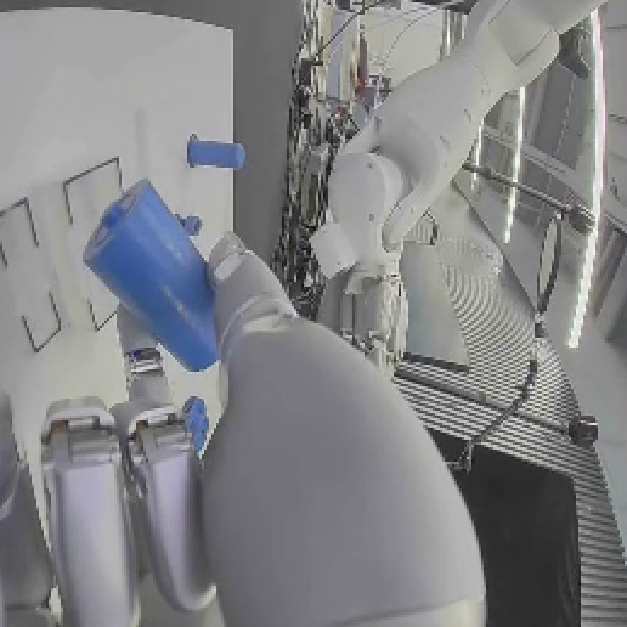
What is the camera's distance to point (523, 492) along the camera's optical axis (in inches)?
43.82

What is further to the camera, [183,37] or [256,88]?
[256,88]

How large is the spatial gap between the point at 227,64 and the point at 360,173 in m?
0.161

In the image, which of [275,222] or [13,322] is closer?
[13,322]

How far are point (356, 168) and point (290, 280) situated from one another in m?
0.458

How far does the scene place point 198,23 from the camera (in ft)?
0.742

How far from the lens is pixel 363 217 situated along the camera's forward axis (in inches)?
13.65

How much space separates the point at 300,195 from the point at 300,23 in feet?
0.943

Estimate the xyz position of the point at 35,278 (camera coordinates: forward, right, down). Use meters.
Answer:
(0.118, -0.129, -0.017)

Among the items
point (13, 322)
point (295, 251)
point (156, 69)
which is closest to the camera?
point (13, 322)

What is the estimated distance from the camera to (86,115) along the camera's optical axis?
13.6cm

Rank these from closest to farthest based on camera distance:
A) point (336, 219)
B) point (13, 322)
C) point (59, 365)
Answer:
point (13, 322)
point (59, 365)
point (336, 219)

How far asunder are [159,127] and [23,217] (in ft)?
0.391

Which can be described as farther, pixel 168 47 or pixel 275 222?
pixel 275 222

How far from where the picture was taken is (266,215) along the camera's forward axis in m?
0.525

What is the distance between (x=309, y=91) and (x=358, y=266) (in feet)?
1.250

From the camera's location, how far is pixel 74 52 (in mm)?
118

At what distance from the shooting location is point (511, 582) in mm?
889

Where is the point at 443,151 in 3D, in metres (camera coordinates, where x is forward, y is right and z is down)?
(0.342, 0.146, -0.142)

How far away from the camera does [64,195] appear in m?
0.130

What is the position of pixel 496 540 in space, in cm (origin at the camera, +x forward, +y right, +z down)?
(97.4, 68.1, 60.4)

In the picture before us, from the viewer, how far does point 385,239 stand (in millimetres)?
370

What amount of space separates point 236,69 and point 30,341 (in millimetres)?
307
